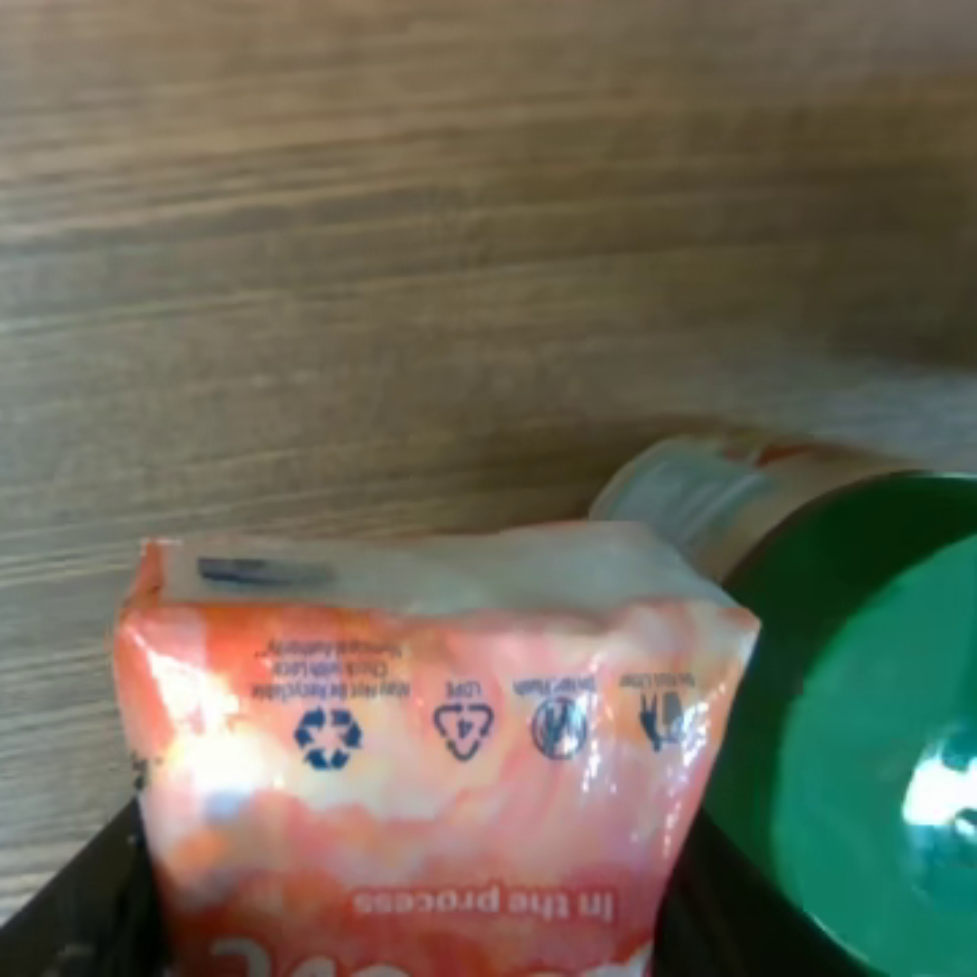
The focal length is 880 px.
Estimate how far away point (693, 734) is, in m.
0.07
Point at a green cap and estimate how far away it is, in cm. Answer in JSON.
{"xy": [975, 777], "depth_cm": 10.8}
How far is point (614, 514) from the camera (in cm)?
16.9
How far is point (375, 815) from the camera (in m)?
0.06
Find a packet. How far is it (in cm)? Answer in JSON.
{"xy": [422, 706], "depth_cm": 6.3}
